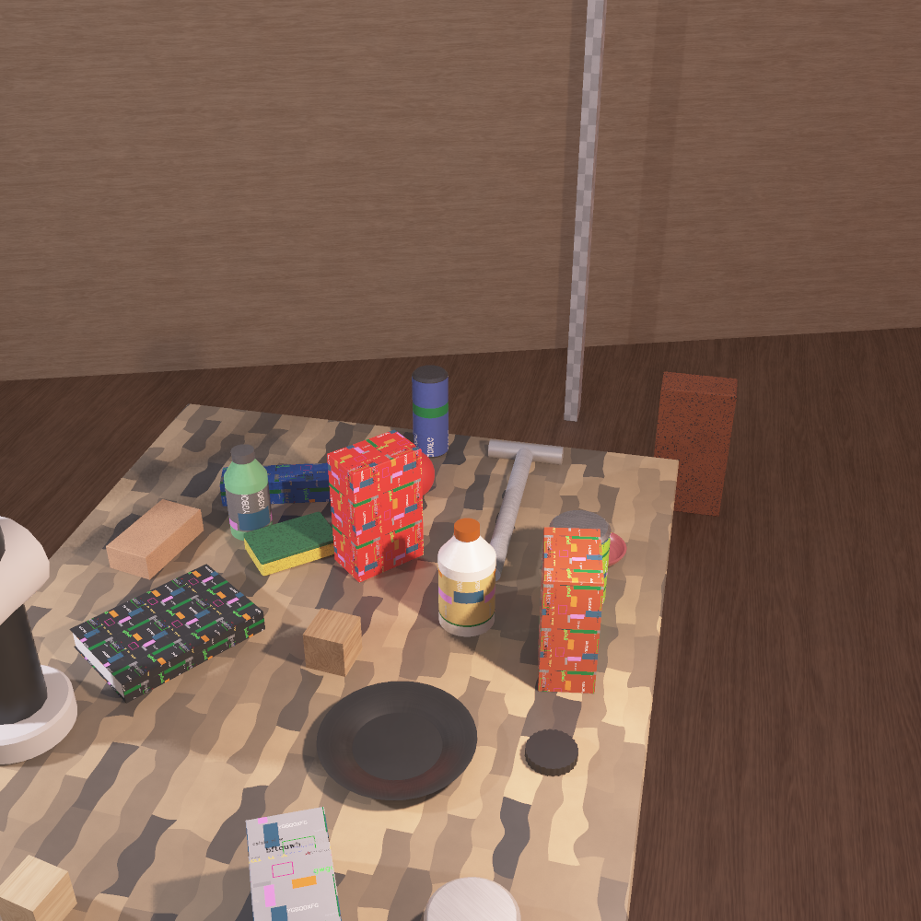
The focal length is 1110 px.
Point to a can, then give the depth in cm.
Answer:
(430, 410), 161.7 cm

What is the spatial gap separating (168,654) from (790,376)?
3.008 m

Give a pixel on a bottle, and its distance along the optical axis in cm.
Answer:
(466, 581), 127.9 cm

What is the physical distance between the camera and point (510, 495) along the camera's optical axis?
1.534m

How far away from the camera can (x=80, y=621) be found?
1.348 m

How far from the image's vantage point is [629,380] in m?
3.800

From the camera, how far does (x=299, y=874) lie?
0.951 meters

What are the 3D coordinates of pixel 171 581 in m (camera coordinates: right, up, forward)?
(-0.357, -0.150, 1.369)

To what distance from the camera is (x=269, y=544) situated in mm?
1438

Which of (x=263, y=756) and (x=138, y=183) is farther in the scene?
(x=138, y=183)

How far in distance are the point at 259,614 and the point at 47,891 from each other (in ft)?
1.367

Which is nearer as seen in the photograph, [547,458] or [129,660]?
[129,660]

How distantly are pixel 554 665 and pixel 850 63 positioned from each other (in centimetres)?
305.1

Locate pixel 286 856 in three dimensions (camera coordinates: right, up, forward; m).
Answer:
(-0.152, -0.346, 0.968)

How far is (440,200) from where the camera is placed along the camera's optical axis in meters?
3.664

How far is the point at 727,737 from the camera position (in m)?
2.402

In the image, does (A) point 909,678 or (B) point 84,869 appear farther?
(A) point 909,678

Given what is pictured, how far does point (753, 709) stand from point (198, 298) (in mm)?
2277

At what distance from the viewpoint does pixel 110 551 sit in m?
1.419
